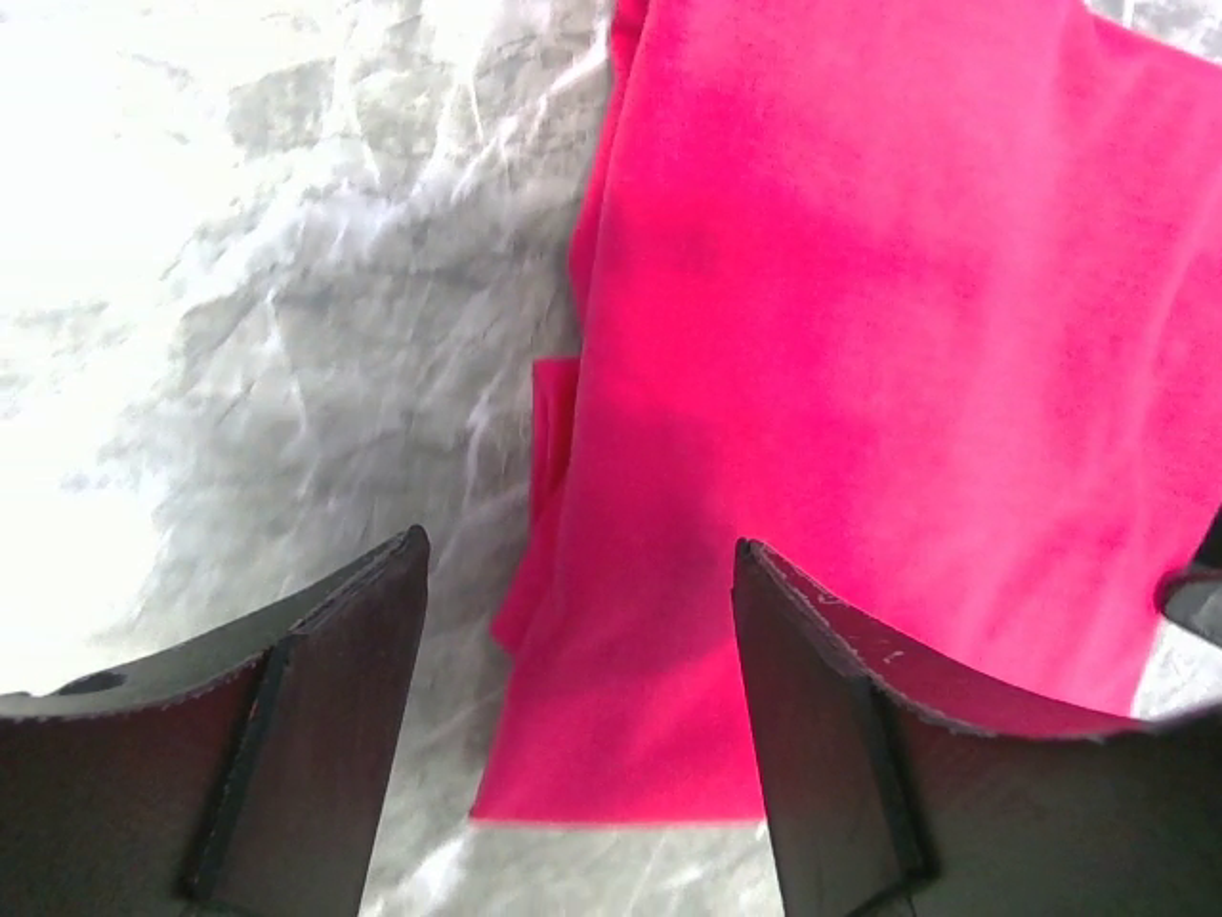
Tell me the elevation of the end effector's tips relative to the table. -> Approximately 2.9cm
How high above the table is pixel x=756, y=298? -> Approximately 3.0cm
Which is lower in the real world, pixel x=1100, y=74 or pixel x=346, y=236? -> Pixel x=346, y=236
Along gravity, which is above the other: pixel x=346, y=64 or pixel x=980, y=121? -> Pixel x=980, y=121
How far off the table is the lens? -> Approximately 16.0cm
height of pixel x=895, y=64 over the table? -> Approximately 3.1cm
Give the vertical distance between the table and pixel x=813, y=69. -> Approximately 3.0cm
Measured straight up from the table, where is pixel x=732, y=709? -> Approximately 3.0cm
